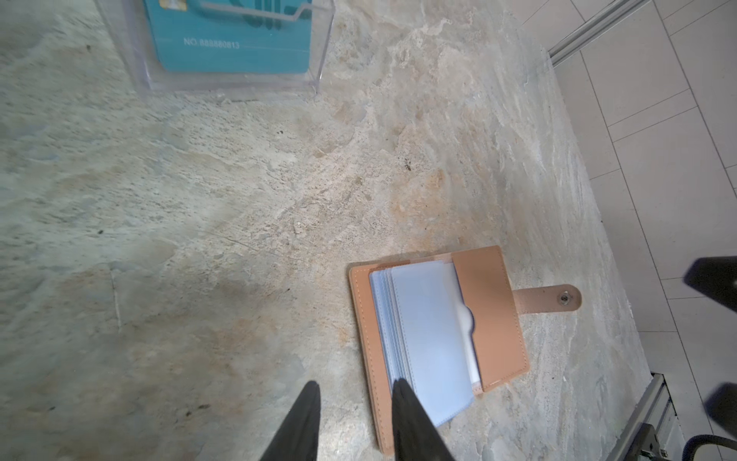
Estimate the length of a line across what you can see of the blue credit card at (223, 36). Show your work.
Physical span ≈ 8.4 cm
Edge pixels: (152, 36), (310, 36)
Apparent span = 310 - 152 = 158 px
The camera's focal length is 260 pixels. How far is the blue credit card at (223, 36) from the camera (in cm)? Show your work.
Depth = focal length * physical span / apparent span = 260 * 8.4 / 158 = 13.8 cm
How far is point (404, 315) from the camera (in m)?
0.173
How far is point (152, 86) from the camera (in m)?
0.128
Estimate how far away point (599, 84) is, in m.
0.616
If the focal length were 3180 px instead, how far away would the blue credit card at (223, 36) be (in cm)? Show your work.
Depth = focal length * physical span / apparent span = 3180 * 8.4 / 158 = 169.1 cm
